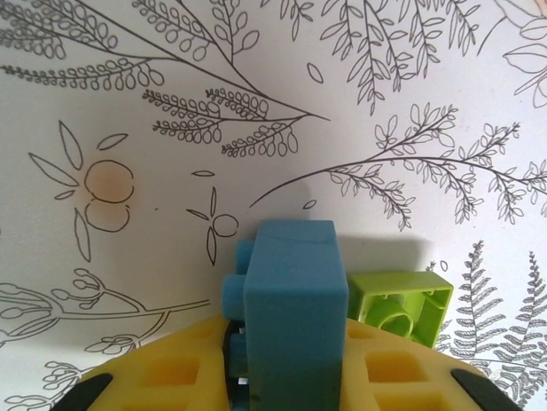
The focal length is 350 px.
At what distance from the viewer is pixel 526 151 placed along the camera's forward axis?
0.112 meters

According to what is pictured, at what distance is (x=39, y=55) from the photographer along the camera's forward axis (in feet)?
0.221

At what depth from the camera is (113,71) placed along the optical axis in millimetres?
72

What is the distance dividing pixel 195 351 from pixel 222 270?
0.027 m

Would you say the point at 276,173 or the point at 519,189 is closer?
the point at 276,173

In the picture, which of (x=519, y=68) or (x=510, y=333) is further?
(x=510, y=333)

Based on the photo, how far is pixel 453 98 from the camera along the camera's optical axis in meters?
0.098

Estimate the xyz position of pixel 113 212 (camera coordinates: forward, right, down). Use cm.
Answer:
(8.1, -3.8, 0.2)

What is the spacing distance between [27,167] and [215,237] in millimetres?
45

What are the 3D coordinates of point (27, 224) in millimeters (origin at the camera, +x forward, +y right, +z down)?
(77, -55, 4)

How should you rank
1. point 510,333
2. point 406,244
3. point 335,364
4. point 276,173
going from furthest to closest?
1. point 510,333
2. point 406,244
3. point 276,173
4. point 335,364

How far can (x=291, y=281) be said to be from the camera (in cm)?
6.4

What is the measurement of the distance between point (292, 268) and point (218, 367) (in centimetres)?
2.3

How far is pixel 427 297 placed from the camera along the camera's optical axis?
108 millimetres

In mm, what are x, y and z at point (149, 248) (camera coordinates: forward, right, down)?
(87, -31, 11)

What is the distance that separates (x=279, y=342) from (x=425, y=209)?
68mm

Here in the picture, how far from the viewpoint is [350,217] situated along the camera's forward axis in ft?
0.331

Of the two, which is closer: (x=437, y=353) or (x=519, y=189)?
(x=437, y=353)

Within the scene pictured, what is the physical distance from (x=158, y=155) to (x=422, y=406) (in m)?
0.073

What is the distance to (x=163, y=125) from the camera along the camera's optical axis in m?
0.078

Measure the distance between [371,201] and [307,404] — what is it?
56 millimetres

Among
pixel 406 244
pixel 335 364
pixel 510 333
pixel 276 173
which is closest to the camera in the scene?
pixel 335 364

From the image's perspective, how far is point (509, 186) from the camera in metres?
0.115
